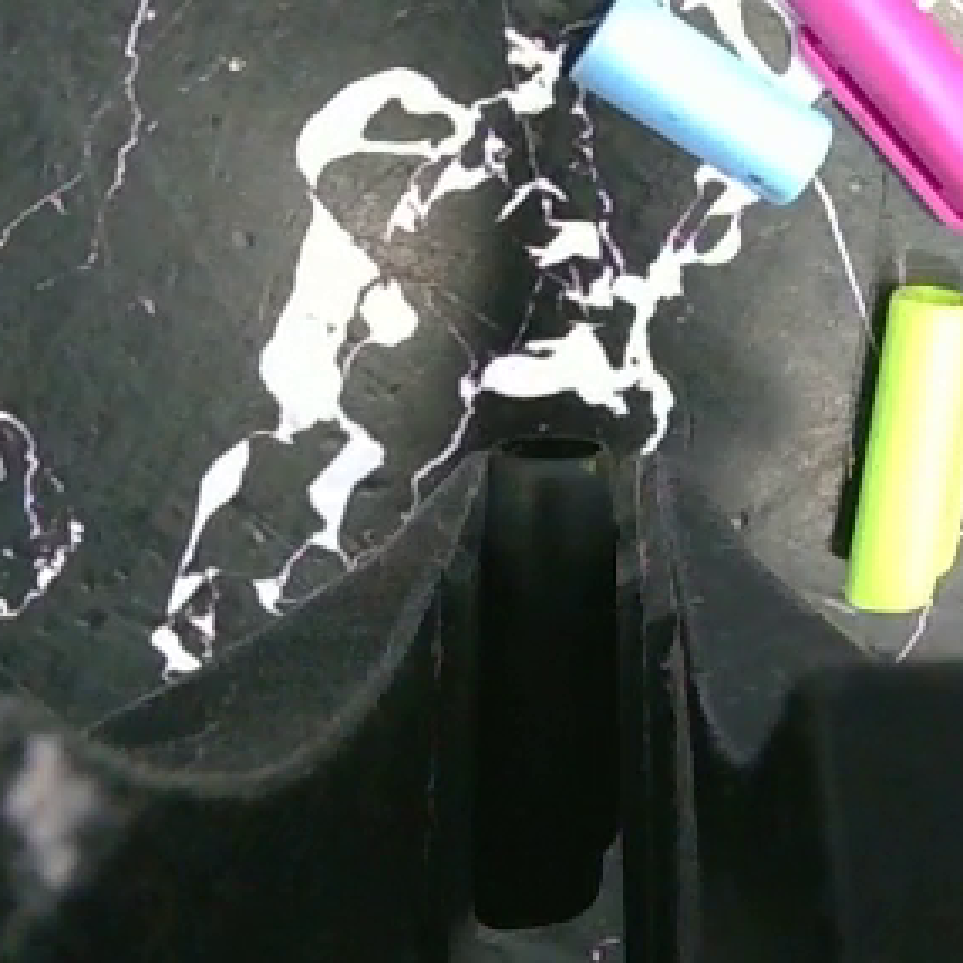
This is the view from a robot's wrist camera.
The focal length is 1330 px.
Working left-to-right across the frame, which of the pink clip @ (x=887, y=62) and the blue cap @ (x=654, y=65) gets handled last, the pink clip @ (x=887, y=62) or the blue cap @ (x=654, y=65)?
The pink clip.
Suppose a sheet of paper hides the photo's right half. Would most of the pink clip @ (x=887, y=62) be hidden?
Yes.
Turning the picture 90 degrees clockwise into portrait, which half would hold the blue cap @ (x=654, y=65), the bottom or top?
Bottom.
